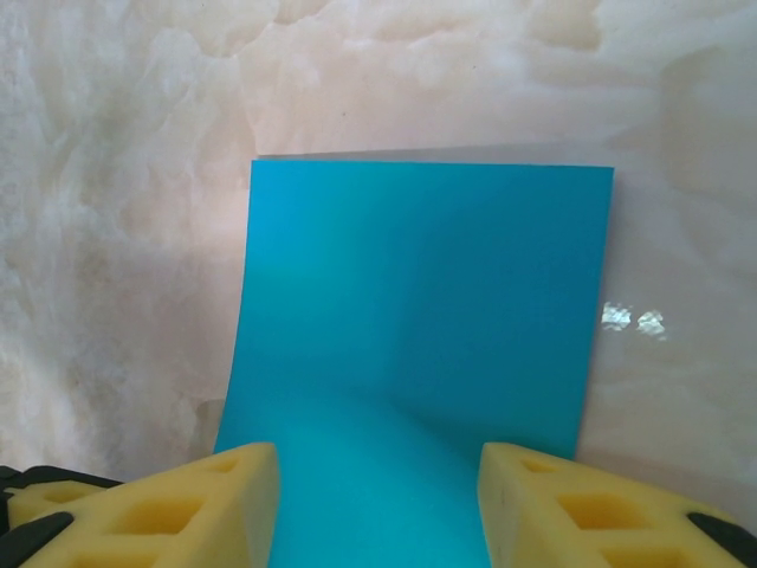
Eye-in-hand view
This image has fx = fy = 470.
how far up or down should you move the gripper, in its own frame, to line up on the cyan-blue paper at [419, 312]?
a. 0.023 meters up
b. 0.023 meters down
a. 0.023 meters up
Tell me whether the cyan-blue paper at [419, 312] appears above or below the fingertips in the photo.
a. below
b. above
b. above
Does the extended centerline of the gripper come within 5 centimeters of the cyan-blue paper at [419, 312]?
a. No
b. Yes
b. Yes
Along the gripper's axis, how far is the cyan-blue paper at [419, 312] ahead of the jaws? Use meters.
0.021 meters.
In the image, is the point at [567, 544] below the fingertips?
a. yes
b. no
a. yes
